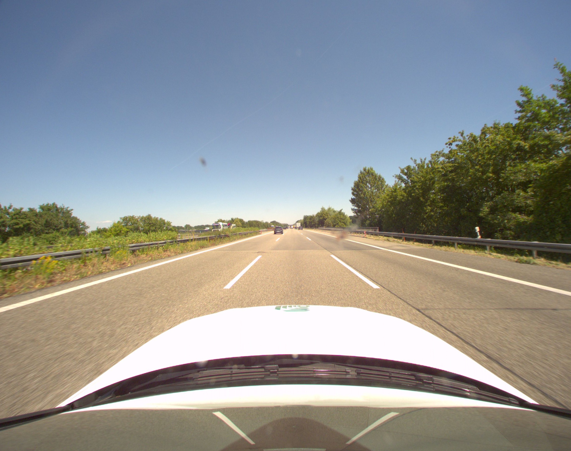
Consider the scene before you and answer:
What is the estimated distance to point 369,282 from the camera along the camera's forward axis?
5723 mm

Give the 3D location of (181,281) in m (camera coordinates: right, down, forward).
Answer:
(-3.11, 1.63, 6.16)

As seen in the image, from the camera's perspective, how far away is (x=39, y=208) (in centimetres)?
3034

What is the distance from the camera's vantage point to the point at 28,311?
13.2 ft

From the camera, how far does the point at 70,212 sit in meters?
33.9

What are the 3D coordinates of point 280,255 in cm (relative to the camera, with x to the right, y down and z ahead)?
(-48, 165, 1127)

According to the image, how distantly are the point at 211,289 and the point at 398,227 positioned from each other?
79.4 ft

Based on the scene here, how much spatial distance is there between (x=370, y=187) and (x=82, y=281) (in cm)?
3911

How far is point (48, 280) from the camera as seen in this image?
6.23 metres

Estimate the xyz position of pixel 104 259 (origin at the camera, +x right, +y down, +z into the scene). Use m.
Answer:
(-8.02, 1.49, 9.26)

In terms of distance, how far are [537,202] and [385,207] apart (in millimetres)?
19878

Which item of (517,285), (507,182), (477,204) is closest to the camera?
(517,285)

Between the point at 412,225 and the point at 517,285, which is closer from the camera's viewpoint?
the point at 517,285

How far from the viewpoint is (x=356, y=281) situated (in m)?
5.88

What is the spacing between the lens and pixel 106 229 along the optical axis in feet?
137

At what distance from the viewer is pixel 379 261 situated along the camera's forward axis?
29.9 feet

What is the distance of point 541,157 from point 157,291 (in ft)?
66.9

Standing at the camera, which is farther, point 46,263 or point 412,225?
point 412,225

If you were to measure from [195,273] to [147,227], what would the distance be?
155ft

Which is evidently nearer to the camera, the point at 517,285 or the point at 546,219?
the point at 517,285

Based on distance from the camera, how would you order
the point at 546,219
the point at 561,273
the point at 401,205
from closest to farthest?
the point at 561,273 < the point at 546,219 < the point at 401,205

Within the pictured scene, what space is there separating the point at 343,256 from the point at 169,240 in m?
11.3

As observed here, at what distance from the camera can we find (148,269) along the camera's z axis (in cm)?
804
